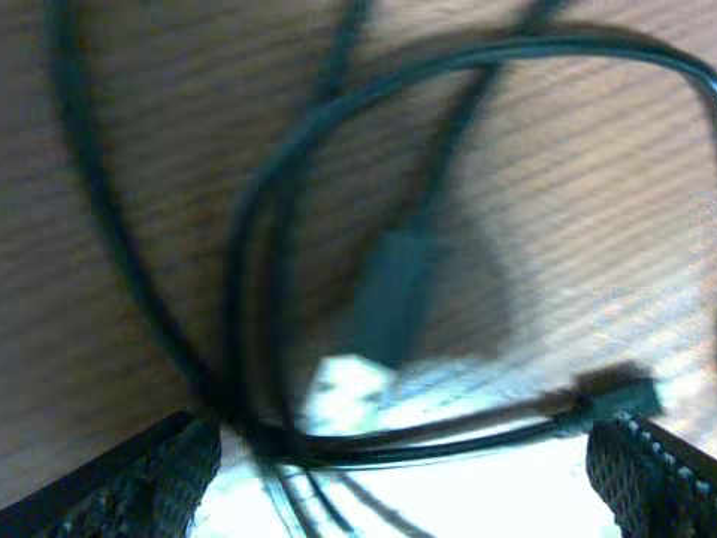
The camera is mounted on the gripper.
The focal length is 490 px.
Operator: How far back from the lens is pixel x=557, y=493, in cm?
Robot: 12.5
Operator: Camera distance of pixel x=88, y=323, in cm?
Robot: 9.3
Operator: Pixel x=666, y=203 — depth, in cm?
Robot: 11.9
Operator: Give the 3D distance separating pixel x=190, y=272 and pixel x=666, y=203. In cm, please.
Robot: 11.6
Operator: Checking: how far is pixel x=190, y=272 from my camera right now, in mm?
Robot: 95
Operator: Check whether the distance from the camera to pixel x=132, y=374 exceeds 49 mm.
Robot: Yes.
